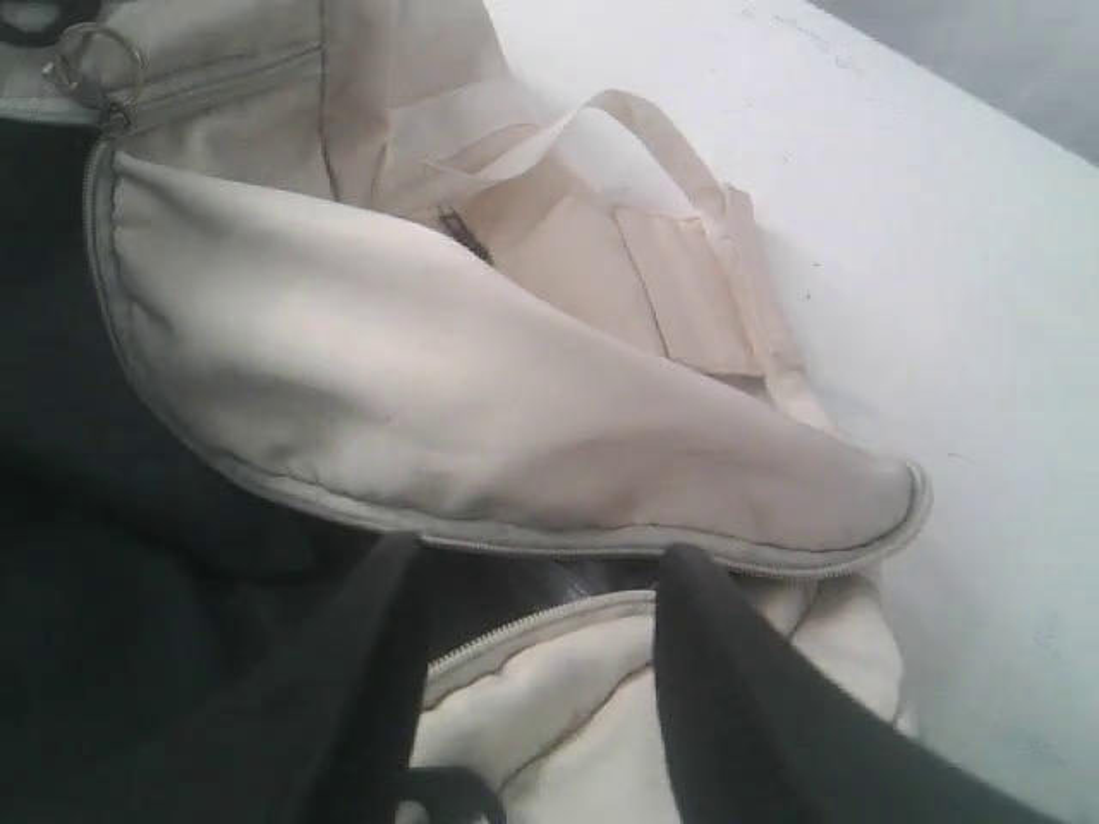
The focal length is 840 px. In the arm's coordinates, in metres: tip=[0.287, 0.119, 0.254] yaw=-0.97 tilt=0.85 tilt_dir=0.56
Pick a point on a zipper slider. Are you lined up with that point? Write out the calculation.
Zipper slider: pixel (74, 84)
Where the gripper would land if lowered vertically: (499, 747)
Error right in the image ≈ -0.177 m
Error up in the image ≈ 0.229 m
Image right, in the arm's axes = (cos(yaw), sin(yaw)) = (cos(-0.97), sin(-0.97)) = (0.565, -0.825)
Image up, in the arm's axes = (-sin(yaw), cos(yaw)) = (0.825, 0.565)
Move = error right · image right + error up · image up = -0.177 · (0.565, -0.825) + 0.229 · (0.825, 0.565) = (0.089, 0.275) m
Target = tip + move = (0.287, 0.119) + (0.089, 0.275) = (0.376, 0.394) m
Length of the move = √(0.089² + 0.275²) = 0.289 m
Lined up (within 0.02 m)? 0.289 ≥ 0.02, so no
